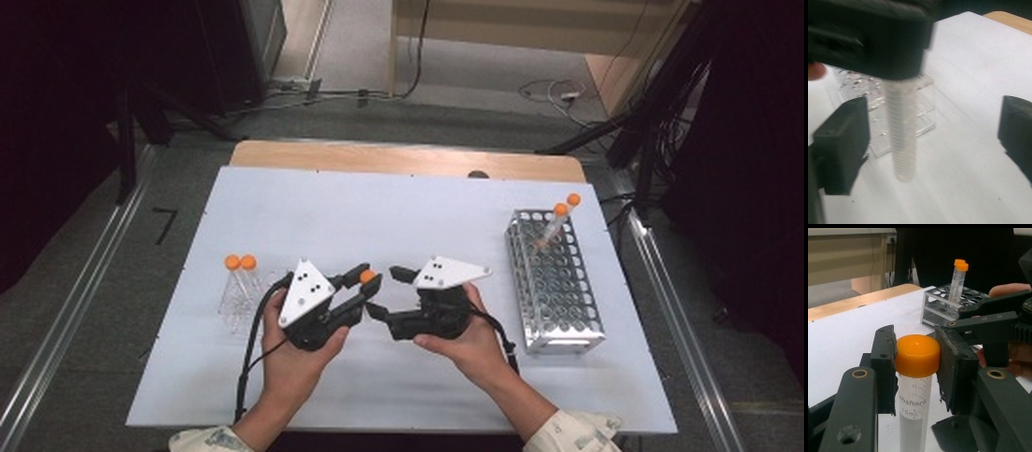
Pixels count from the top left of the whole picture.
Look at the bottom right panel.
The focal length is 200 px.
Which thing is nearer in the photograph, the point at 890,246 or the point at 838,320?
the point at 838,320

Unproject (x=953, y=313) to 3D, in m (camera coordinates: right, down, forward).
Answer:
(0.063, -0.052, 0.408)

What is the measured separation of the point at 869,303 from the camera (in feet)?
1.791

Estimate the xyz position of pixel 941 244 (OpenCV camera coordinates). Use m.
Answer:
(0.132, -0.592, 1.276)

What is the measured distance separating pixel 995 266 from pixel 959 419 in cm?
112.0

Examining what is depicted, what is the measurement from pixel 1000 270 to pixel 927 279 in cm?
56.9

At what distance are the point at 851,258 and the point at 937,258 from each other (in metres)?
0.694

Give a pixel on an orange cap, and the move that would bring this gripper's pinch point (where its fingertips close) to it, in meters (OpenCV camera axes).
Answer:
(917,355), offset (0.004, 0.005, -0.020)

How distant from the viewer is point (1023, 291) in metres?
0.171

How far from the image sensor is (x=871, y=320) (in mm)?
432

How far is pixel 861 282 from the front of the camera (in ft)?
6.641

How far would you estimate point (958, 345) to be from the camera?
8.9 cm

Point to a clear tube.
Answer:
[915,400]

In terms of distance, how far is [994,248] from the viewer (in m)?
1.042

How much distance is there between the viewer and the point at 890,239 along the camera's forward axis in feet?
5.614

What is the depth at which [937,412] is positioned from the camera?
26.3cm

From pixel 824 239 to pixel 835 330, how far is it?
1.294m

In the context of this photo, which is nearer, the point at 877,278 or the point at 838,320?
the point at 838,320

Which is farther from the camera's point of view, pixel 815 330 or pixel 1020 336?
pixel 815 330
